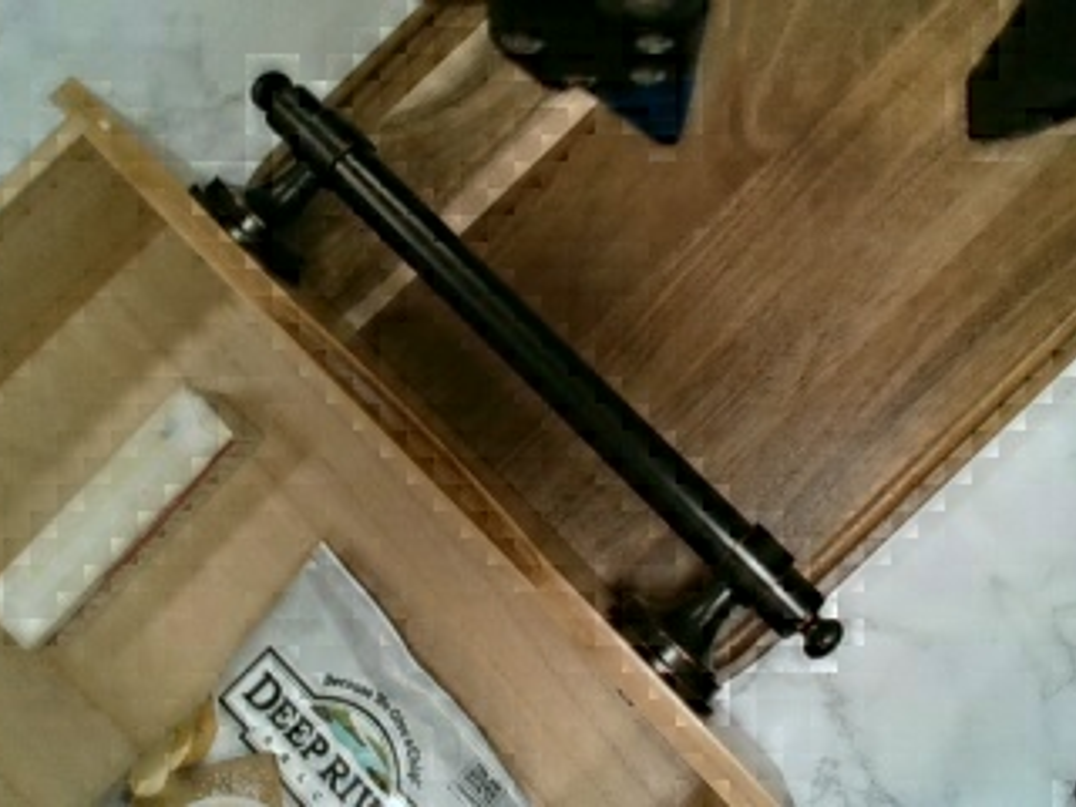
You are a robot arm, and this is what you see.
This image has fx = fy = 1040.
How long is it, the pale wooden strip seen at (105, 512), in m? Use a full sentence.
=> The actual length of the pale wooden strip seen at (105, 512) is close to 0.110 m.
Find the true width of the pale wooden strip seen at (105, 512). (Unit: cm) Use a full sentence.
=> Side to side, the width of the pale wooden strip seen at (105, 512) is about 2.8 cm.
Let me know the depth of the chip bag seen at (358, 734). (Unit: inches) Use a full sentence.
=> From where the picture was taken, the chip bag seen at (358, 734) is about 15.5 in away.
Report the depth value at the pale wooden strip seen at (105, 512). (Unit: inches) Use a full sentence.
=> The pale wooden strip seen at (105, 512) is at a depth of 15.7 in.
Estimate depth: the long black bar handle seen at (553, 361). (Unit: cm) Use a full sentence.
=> Looking through the camera, the long black bar handle seen at (553, 361) is about 37.8 cm away.
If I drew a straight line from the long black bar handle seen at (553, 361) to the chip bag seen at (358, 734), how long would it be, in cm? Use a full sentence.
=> Going straight from the long black bar handle seen at (553, 361) to the chip bag seen at (358, 734) covers 16.0 cm.
